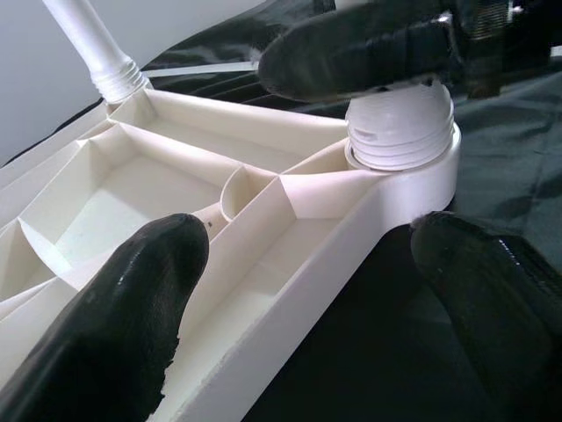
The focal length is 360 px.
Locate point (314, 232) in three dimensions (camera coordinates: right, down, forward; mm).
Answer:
(17, 13, 189)

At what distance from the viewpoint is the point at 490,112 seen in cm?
22.2

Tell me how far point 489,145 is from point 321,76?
13.5cm

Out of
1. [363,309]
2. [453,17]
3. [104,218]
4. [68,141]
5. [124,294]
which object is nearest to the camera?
[124,294]

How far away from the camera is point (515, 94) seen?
0.739 ft

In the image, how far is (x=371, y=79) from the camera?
0.354 feet

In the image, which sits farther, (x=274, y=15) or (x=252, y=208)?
(x=274, y=15)

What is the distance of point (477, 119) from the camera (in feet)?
0.728

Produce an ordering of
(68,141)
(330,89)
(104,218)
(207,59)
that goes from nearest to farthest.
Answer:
(330,89) < (104,218) < (68,141) < (207,59)

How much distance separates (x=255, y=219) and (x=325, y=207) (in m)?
0.037

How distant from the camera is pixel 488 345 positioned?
71 mm

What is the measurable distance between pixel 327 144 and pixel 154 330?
0.572ft

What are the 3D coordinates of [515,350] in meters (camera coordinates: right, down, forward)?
(0.042, 0.026, 0.063)

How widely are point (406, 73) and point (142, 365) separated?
3.88 inches

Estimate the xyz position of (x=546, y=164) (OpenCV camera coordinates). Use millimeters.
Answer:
(135, -22, 179)

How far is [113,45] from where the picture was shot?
0.347 meters

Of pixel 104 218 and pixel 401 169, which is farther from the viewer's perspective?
pixel 104 218

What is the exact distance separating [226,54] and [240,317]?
0.371 m

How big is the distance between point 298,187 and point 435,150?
6.9 centimetres

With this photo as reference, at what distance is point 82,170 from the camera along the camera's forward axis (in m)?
0.296

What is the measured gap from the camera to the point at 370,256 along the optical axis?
0.569 ft

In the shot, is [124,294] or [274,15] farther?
[274,15]

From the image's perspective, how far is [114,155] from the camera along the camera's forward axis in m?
0.314
